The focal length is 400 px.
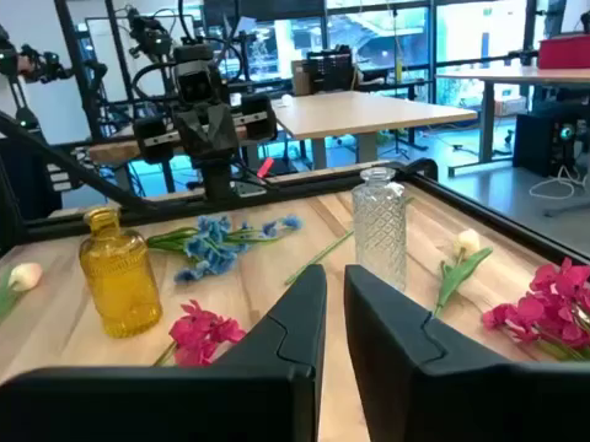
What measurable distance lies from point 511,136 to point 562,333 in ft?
13.112

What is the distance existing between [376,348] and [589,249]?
99.37 inches

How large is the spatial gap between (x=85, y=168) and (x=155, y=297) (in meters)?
0.366

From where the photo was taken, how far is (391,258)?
419mm

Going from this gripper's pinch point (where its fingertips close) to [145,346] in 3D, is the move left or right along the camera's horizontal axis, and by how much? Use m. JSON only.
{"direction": "left", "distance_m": 0.159}

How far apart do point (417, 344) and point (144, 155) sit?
1.768 feet

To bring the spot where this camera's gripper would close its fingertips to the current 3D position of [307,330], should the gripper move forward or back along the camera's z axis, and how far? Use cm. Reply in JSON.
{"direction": "back", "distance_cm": 4.1}

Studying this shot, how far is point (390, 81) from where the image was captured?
4564 mm

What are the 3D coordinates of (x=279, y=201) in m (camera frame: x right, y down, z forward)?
(-0.029, -0.037, 0.763)

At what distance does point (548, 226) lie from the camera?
2.370 meters

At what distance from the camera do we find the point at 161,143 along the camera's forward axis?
1.799 feet

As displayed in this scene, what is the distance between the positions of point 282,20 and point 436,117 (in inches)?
138.75

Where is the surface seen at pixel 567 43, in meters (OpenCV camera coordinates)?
(1.901, -1.239, 2.691)

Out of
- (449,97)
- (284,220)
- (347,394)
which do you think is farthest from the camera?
(449,97)

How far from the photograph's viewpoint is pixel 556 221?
2.411 meters

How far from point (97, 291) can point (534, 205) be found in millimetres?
2939

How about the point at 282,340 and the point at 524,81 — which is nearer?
the point at 282,340

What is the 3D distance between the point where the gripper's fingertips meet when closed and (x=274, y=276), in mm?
393

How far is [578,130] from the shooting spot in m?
3.012

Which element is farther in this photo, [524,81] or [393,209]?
[524,81]

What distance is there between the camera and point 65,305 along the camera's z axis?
487 mm

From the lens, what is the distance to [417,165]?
0.783 meters

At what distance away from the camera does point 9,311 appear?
19.13 inches

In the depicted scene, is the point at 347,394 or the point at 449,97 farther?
the point at 449,97

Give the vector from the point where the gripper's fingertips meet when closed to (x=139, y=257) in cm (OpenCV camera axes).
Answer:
(-16.8, 1.9, 29.3)

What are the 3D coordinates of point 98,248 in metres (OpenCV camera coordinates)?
(-0.187, 0.026, 0.383)

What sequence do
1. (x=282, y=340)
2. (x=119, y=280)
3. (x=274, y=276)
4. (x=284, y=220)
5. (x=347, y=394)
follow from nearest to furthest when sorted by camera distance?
(x=282, y=340) < (x=347, y=394) < (x=119, y=280) < (x=274, y=276) < (x=284, y=220)
